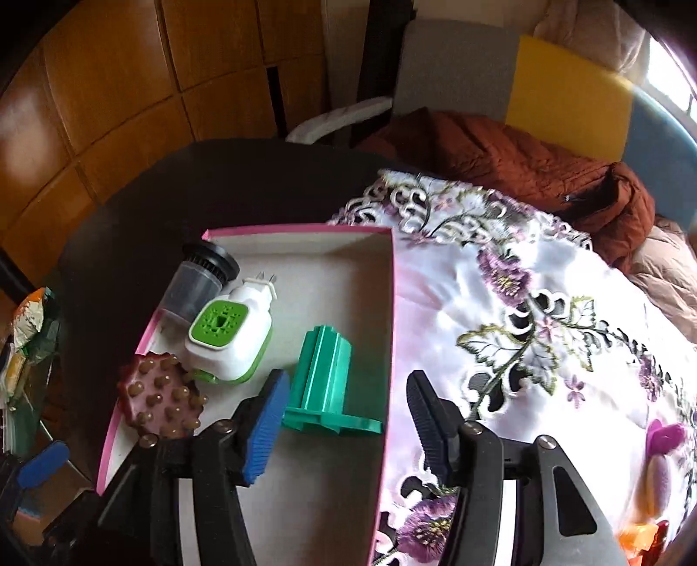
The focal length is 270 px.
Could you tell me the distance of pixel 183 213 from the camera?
1.078ft

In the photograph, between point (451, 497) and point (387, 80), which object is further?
point (387, 80)

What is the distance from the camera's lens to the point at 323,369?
0.462ft

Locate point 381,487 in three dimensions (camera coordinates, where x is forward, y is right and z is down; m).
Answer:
(0.107, 0.017, 0.088)

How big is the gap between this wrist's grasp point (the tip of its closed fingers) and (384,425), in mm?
33

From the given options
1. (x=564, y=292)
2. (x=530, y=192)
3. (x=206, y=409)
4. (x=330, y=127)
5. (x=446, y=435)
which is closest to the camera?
(x=446, y=435)

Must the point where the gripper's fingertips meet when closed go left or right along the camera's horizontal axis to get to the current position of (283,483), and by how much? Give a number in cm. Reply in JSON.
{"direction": "left", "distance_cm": 4.0}

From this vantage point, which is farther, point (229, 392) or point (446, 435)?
point (229, 392)

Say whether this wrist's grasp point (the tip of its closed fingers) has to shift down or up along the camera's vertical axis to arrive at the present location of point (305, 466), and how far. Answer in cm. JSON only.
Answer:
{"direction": "down", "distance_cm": 6.2}

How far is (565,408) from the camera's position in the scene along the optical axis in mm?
142

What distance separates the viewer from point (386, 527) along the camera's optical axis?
4.55 inches

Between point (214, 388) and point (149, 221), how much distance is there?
34.1cm

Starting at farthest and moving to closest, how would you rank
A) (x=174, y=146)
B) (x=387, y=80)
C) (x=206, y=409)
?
(x=387, y=80) → (x=174, y=146) → (x=206, y=409)

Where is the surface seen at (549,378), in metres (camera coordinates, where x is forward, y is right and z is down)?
(0.158, 0.156, 0.057)

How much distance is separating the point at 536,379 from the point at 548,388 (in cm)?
1.2

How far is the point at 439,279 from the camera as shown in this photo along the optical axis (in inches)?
8.45

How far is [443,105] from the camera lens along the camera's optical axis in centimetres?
61.8

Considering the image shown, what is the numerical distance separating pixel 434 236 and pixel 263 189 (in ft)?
0.79

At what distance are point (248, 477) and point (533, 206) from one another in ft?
1.74

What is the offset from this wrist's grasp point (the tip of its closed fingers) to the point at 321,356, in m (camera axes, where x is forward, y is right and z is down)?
(0.016, -0.015, -0.008)

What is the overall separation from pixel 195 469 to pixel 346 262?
20.1 cm

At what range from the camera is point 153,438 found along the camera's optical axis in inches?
2.47

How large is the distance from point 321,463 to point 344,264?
160mm

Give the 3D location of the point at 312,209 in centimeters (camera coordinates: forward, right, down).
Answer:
(29.3, -3.9, -10.9)

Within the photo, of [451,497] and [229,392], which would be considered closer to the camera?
[451,497]

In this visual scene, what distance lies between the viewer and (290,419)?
12.6cm

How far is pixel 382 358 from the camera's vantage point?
0.18 m
